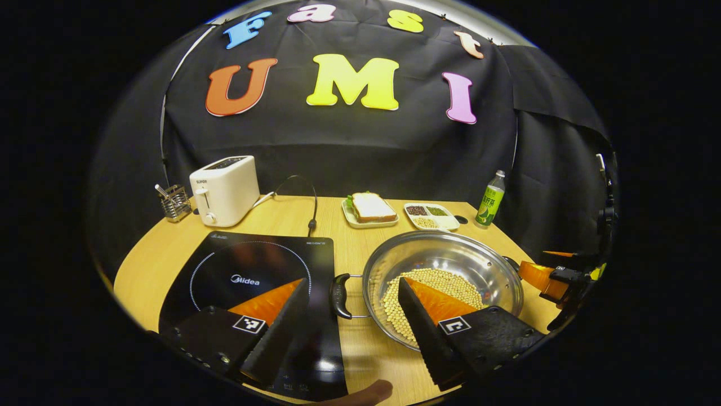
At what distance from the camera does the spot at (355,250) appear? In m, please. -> 0.361 metres
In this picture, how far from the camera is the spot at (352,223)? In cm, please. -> 43.4 centimetres
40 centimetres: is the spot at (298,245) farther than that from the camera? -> no
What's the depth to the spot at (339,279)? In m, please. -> 0.217 metres
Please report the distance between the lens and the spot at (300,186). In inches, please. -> 26.6 inches
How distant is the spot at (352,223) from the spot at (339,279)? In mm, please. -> 226 millimetres
